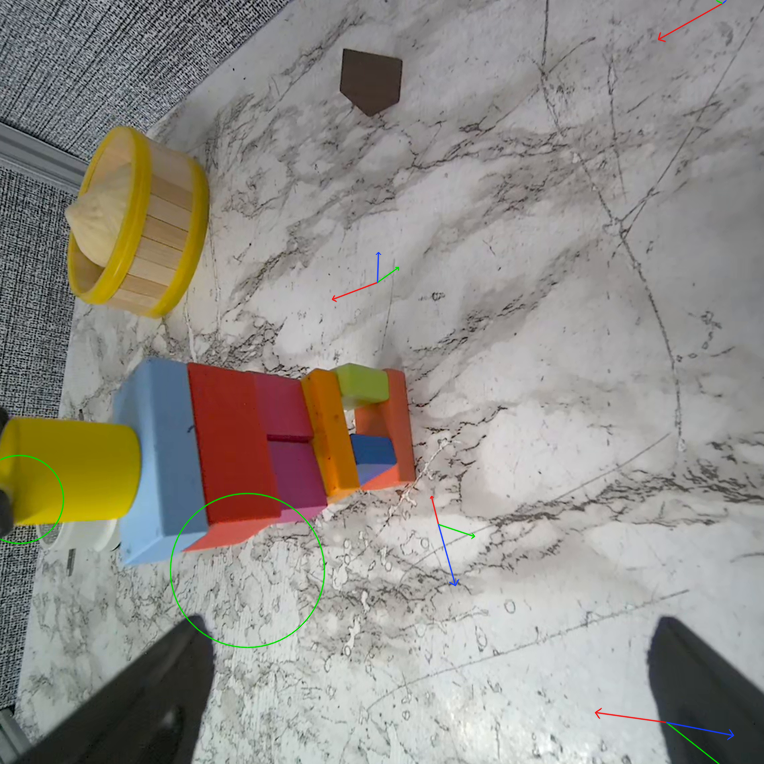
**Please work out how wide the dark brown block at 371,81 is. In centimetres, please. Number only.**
3.9

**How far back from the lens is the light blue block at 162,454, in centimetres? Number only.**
14.6

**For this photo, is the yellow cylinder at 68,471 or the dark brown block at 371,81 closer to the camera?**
yellow cylinder

